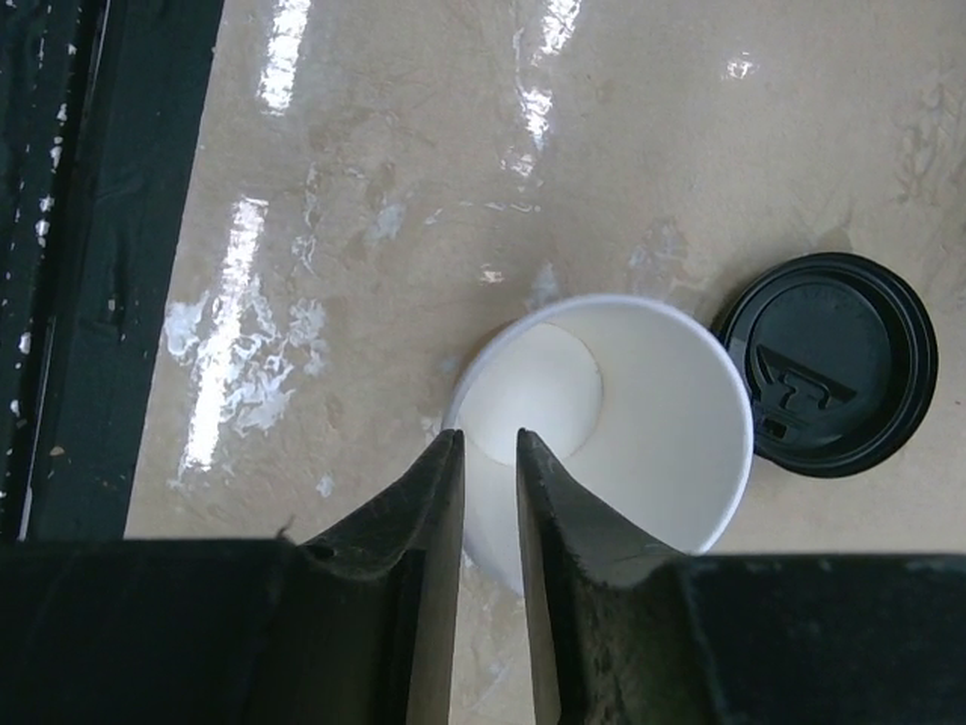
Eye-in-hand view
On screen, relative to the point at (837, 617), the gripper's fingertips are higher.
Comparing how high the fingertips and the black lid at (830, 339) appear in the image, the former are lower.
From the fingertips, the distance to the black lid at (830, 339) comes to 189 mm.
